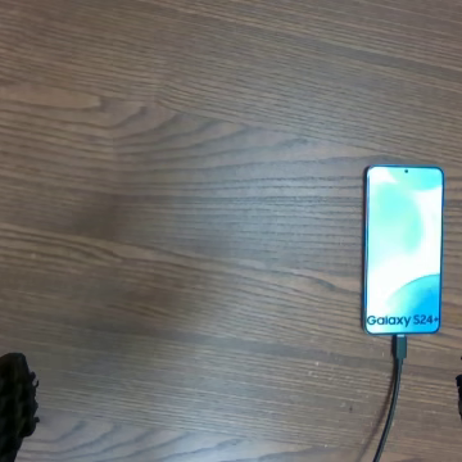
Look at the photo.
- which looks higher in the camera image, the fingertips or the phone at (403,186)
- The phone at (403,186).
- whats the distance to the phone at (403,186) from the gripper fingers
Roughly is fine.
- 13 inches.
